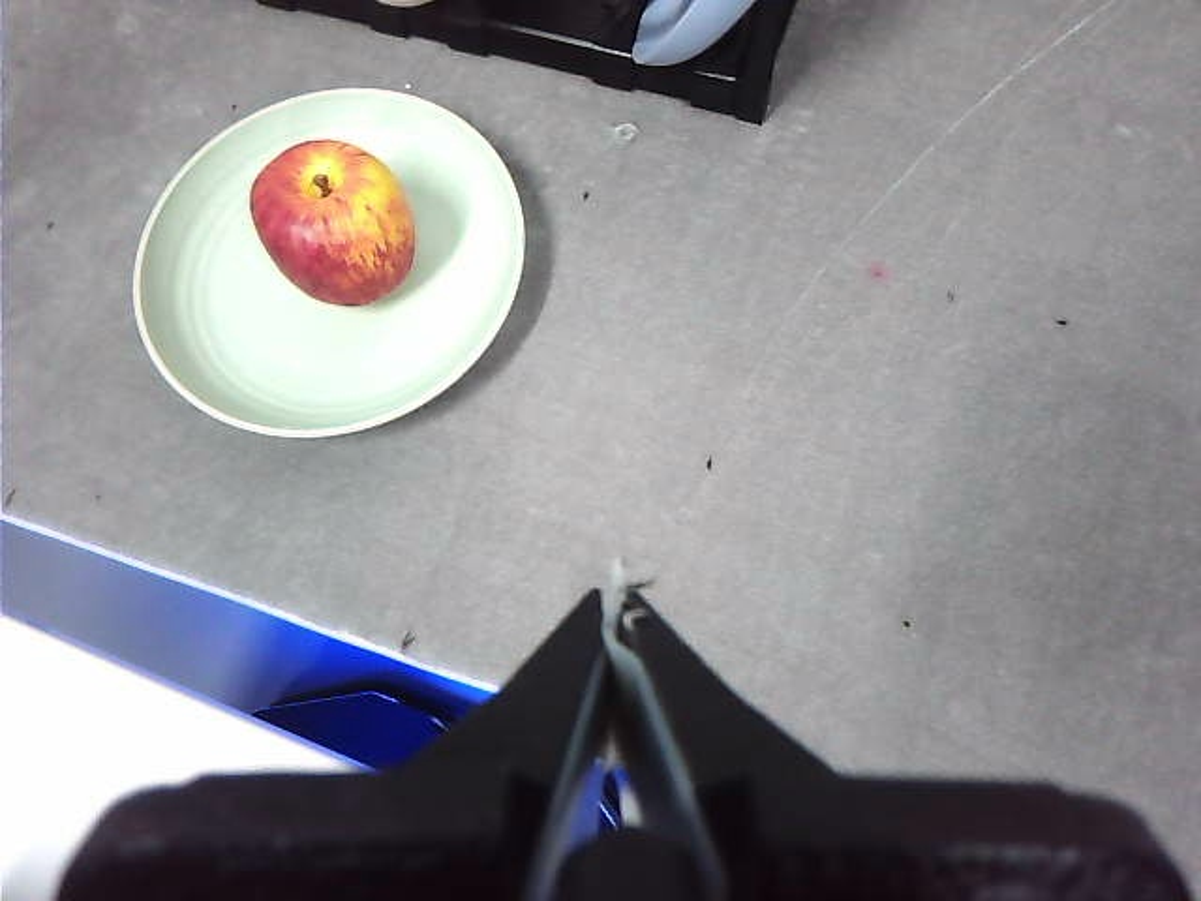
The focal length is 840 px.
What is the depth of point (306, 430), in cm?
39.7
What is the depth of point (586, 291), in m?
0.438
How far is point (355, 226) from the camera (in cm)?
38.5
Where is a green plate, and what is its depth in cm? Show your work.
Location: (273, 361)
Endpoints: (149, 354), (506, 175)
Apparent span = sqrt((506 - 149)^2 + (354 - 175)^2) = 399 px
Real span ≈ 19.7 cm
Distance from the camera = focal length * real span / apparent span = 840 * 19.7 / 399 = 41.5 cm
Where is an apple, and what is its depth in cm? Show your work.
Location: (331, 216)
Endpoints: (284, 273), (388, 170)
Apparent span = sqrt((388 - 284)^2 + (273 - 170)^2) = 146 px
Real span ≈ 6.8 cm
Distance from the camera = focal length * real span / apparent span = 840 * 6.8 / 146 = 39.1 cm
